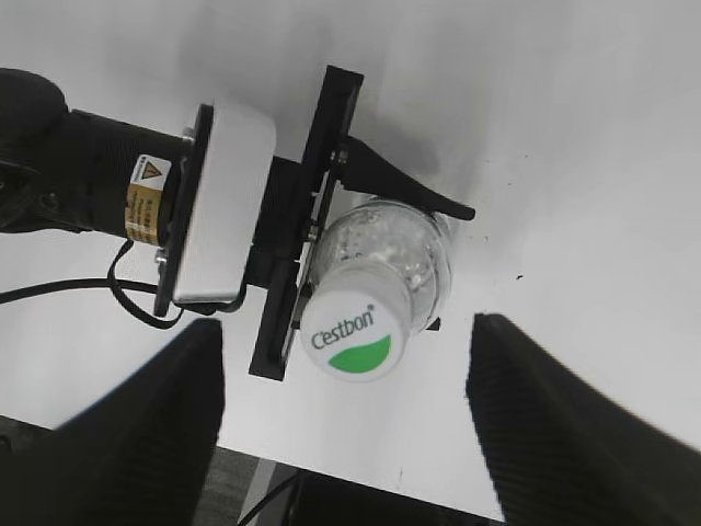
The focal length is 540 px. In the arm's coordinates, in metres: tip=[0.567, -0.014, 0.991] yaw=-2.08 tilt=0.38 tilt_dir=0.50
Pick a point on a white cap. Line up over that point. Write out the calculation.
White cap: at (356, 318)
Where the gripper would land: (380, 311)
Offset right in the image ≈ -0.007 m
Offset up in the image ≈ -0.003 m
Image right, in the arm's axes = (cos(yaw), sin(yaw)) = (cos(-2.08), sin(-2.08)) = (-0.487, -0.873)
Image up, in the arm's axes = (-sin(yaw), cos(yaw)) = (0.873, -0.487)
Move = offset right × image right + offset up × image up = -0.007 × (-0.487, -0.873) + (-0.003) × (0.873, -0.487) = (0.001, 0.008) m
New position = tip + move = (0.567, -0.014) + (0.001, 0.008) = (0.568, -0.006) m
Length of the move = √(0.001² + 0.008²) = 0.008 m
Lined up before the move (within 0.02 m)? 0.008 < 0.02, so yes
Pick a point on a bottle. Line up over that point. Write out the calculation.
Bottle: at (380, 267)
Where the gripper would land: (380, 311)
Offset right in the image ≈ -0.004 m
Offset up in the image ≈ 0.008 m
Image right, in the arm's axes = (cos(yaw), sin(yaw)) = (cos(-2.08), sin(-2.08)) = (-0.487, -0.873)
Image up, in the arm's axes = (-sin(yaw), cos(yaw)) = (0.873, -0.487)
Move = offset right × image right + offset up × image up = -0.004 × (-0.487, -0.873) + 0.008 × (0.873, -0.487) = (0.009, 0.000) m
New position = tip + move = (0.567, -0.014) + (0.009, 0.000) = (0.576, -0.014) m
Length of the move = √(0.009² + 0.000²) = 0.009 m
Lined up before the move (within 0.02 m)? 0.009 < 0.02, so yes
